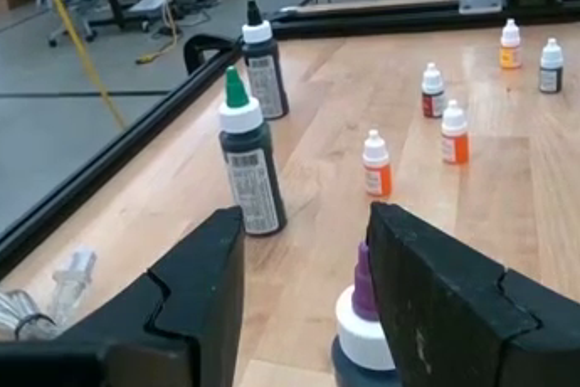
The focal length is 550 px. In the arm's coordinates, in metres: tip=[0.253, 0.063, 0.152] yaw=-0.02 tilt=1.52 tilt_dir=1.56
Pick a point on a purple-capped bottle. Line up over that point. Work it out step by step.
Purple-capped bottle: pixel (360, 320)
Going straight down, the gripper lands: below the image
Offset right in the image ≈ 0.016 m
Offset up in the image ≈ 0.073 m
Image right, in the arm's axes = (cos(yaw), sin(yaw)) = (cos(-0.02), sin(-0.02)) = (1.000, -0.020)
Image up, in the arm's axes = (-sin(yaw), cos(yaw)) = (0.020, 1.000)
Move = offset right * image right + offset up * image up = 0.016 * (1.000, -0.020) + 0.073 * (0.020, 1.000) = (0.017, 0.073) m
Goal = tip + move = (0.253, 0.063) + (0.017, 0.073) = (0.270, 0.136) m
Length of the move = sqrt(0.017^2 + 0.073^2) = 0.075 m
Lined up before moving (within 0.02 m)? 0.075 >= 0.02, so no
